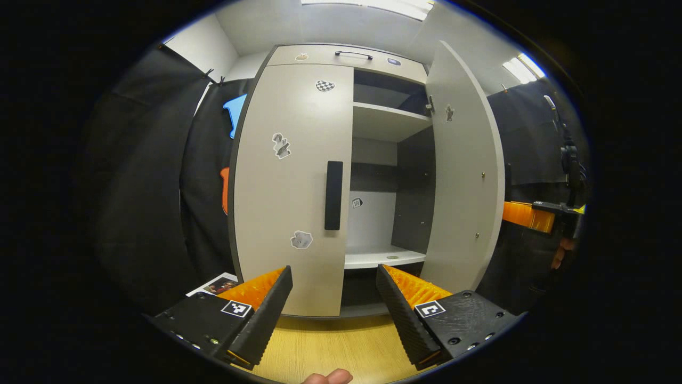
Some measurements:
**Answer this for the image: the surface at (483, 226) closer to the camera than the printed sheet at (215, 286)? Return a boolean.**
true

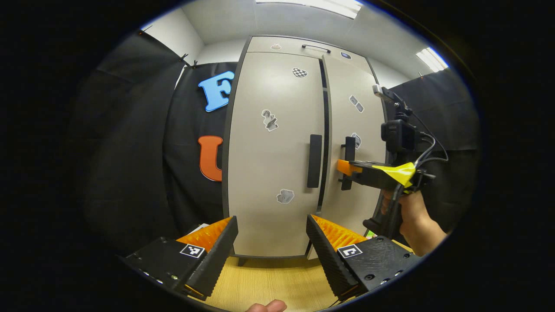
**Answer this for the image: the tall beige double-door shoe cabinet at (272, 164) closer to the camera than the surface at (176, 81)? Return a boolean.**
true

